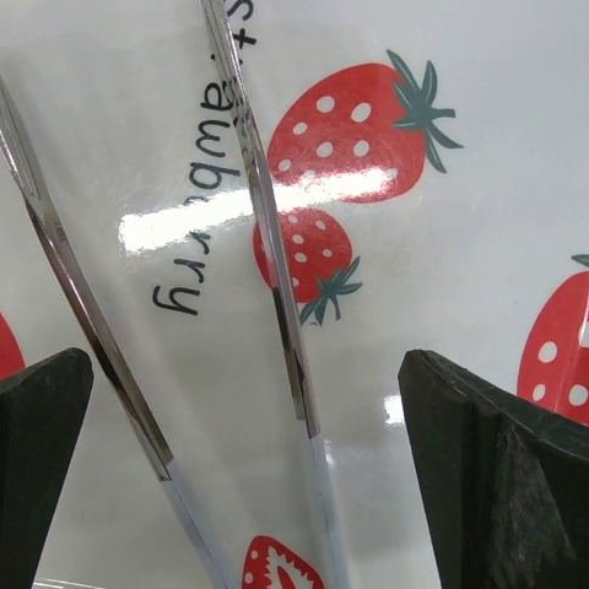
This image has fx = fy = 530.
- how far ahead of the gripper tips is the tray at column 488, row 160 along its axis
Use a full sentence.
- The remaining forward travel before the fingers are even with the tray at column 488, row 160 is 71 mm.
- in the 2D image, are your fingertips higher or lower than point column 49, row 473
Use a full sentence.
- In the 2D image, the fingertips appear higher than point column 49, row 473.
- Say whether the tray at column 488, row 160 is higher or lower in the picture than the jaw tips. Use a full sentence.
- The tray at column 488, row 160 is higher in the picture.
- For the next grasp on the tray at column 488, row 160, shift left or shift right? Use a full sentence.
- From the hand's current position, the tray at column 488, row 160 is to the right.
